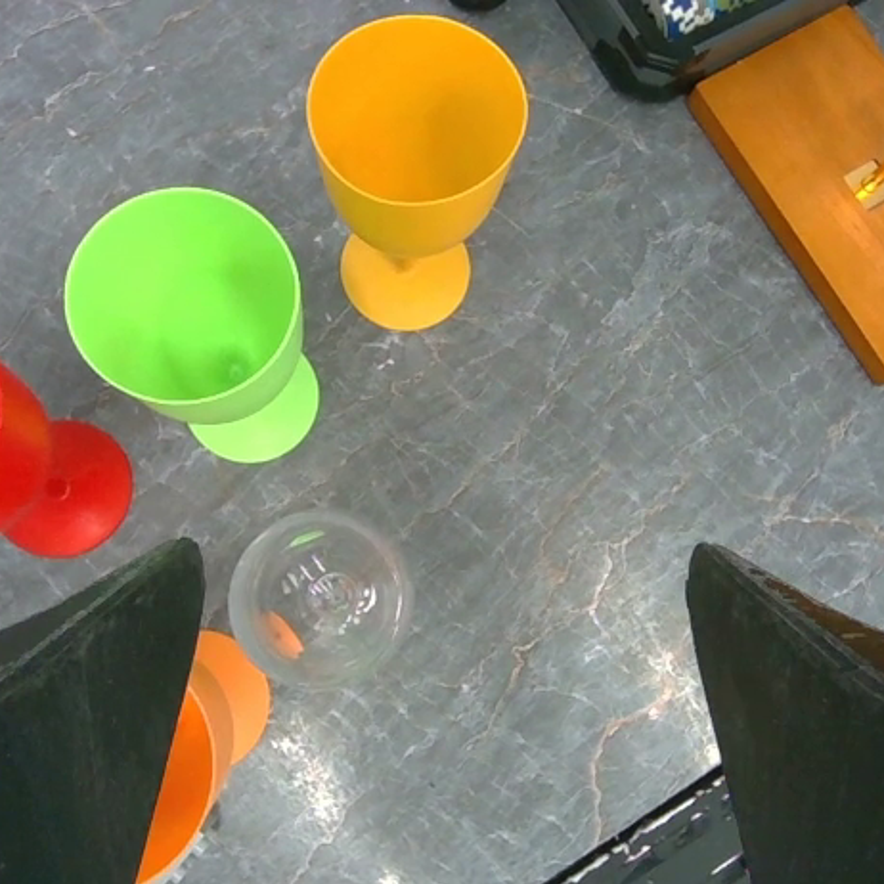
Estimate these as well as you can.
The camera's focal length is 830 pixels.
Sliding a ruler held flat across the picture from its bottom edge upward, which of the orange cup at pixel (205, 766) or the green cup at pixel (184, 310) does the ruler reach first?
The orange cup

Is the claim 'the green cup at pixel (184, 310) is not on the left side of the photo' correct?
No

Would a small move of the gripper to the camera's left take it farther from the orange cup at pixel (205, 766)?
No

